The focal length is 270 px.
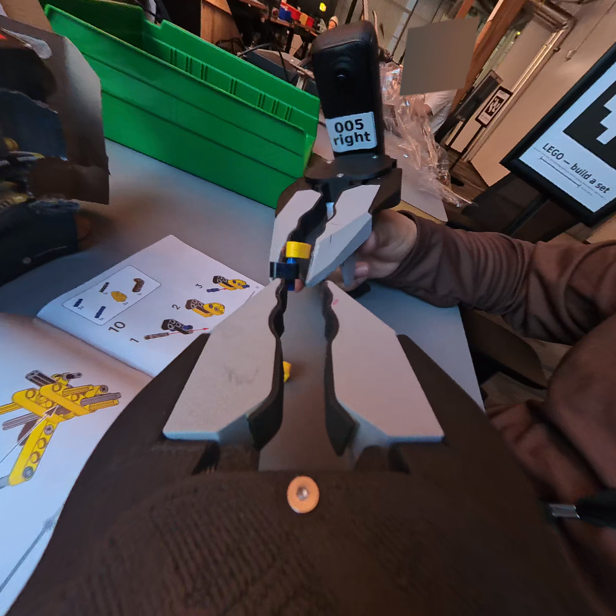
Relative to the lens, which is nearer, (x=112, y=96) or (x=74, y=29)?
(x=74, y=29)

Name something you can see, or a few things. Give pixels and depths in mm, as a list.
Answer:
- grey table [193,211]: 287 mm
- dark connector [280,269]: 148 mm
- green bin [193,108]: 277 mm
- open instruction booklet [152,298]: 198 mm

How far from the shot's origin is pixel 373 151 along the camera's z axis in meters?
0.232

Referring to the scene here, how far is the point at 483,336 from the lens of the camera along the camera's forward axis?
0.427 metres

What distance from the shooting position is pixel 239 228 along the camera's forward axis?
299 mm

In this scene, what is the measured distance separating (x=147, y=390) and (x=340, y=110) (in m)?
0.235

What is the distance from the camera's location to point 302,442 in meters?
0.176

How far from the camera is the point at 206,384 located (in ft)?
0.249

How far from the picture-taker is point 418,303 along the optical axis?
345 millimetres

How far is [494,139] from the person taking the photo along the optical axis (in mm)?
4595

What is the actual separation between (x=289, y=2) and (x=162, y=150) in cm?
538.3

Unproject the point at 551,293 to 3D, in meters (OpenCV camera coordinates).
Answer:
(0.294, -0.018, 0.327)

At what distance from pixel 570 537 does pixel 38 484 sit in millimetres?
312

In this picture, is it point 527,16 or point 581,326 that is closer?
point 581,326

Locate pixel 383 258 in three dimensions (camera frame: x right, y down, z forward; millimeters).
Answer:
(79, -53, 281)

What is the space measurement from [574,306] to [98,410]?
0.449 meters

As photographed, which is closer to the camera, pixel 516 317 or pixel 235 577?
pixel 235 577

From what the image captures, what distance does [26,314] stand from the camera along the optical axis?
0.532 ft
